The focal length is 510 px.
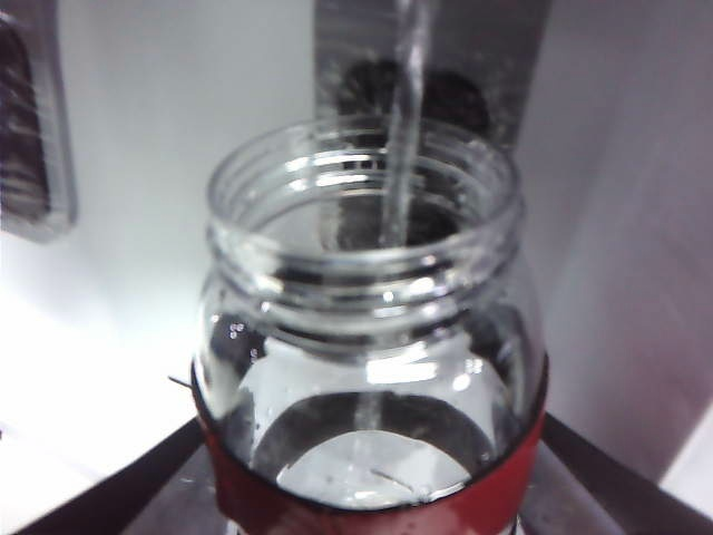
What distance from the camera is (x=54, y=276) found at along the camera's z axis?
8.46 inches

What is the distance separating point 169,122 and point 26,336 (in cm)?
13.5

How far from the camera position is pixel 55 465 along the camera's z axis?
22.8 centimetres

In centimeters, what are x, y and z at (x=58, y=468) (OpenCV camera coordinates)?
(-13.7, 9.1, 22.9)

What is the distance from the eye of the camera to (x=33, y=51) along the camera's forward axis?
0.119 m

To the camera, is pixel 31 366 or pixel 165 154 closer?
pixel 165 154

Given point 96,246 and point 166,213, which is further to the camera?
point 96,246

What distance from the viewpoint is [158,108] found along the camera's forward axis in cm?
14.6

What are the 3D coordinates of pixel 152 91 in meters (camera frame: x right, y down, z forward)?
(-0.059, -0.049, 0.143)

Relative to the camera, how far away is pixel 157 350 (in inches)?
9.29

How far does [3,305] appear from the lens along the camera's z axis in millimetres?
208

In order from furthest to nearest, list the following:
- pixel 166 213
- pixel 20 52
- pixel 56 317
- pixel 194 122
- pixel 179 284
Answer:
pixel 56 317 > pixel 179 284 > pixel 166 213 > pixel 194 122 > pixel 20 52

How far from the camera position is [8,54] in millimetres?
119

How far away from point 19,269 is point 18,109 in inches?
4.09

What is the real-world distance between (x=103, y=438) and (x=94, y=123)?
0.143 m

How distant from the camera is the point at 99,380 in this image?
0.250m

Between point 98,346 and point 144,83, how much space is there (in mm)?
151
